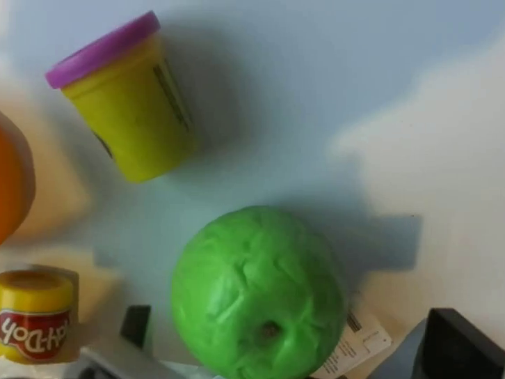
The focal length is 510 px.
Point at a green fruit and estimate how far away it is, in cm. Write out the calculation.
Position in the image: (257, 295)
Endpoints: (196, 234), (324, 362)
Size in the image = √((324 - 196)² + (362 - 234)²) = 181 px
Actual size ≈ 7.6 cm
Distance from the camera = focal length · actual size / size in the image = 510 · 7.6 / 181 = 21.4 cm
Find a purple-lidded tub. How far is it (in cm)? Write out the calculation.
Position in the image: (138, 115)
Endpoints: (97, 40), (169, 171)
Size in the image = √((169 - 97)² + (171 - 40)²) = 149 px
Actual size ≈ 5.7 cm
Distance from the camera = focal length · actual size / size in the image = 510 · 5.7 / 149 = 19.5 cm
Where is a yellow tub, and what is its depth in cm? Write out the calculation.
Position in the image: (28, 317)
Endpoints: (25, 363), (35, 270)
Size in the image = √((35 - 25)² + (363 - 270)²) = 94 px
Actual size ≈ 4.7 cm
Distance from the camera = focal length · actual size / size in the image = 510 · 4.7 / 94 = 25.5 cm
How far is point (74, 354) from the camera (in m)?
0.268
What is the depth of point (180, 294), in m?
0.218
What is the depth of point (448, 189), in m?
0.250
